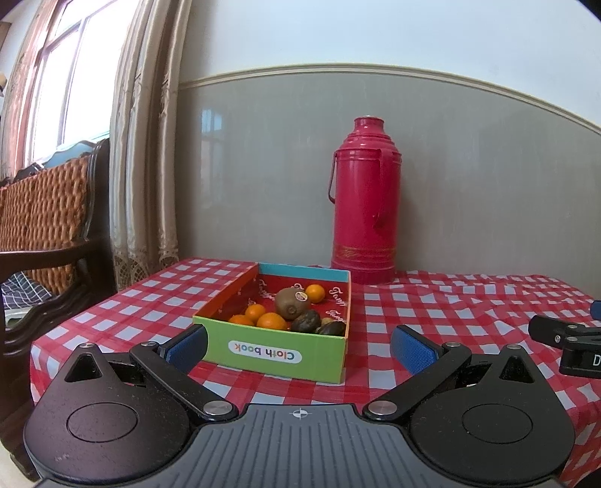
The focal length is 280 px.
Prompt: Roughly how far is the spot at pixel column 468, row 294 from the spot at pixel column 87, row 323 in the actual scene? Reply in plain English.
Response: It comes to 713 mm.

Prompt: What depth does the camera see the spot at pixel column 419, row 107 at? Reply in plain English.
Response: It's 614 mm away.

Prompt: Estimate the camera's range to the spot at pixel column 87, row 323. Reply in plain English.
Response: The depth is 334 mm.

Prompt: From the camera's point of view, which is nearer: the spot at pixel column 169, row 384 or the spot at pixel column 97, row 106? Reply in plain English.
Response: The spot at pixel column 169, row 384 is nearer the lens.

